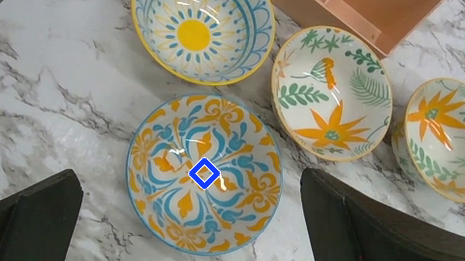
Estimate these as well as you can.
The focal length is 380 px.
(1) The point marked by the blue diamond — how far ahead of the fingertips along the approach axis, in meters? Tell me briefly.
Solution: The point marked by the blue diamond is 0.101 meters ahead.
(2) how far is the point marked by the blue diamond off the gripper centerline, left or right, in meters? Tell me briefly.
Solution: For the point marked by the blue diamond: 0.005 meters right.
